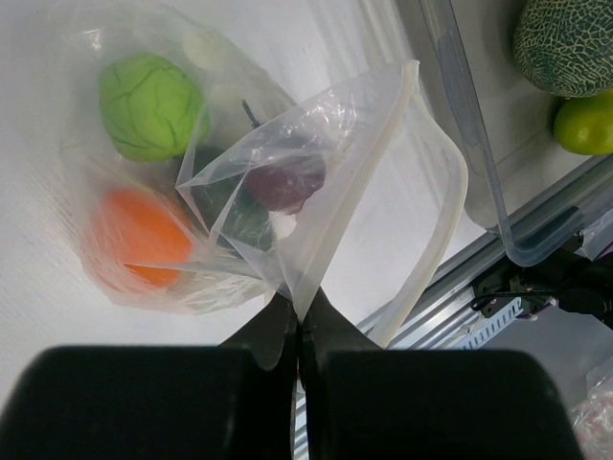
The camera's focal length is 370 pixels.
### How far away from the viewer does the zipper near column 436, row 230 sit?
Close to 43.8 centimetres.

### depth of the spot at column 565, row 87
Roughly 35.0 centimetres from the viewpoint.

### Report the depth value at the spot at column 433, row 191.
41.9 centimetres or so.

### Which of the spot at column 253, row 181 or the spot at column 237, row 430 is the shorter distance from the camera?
The spot at column 237, row 430 is closest.

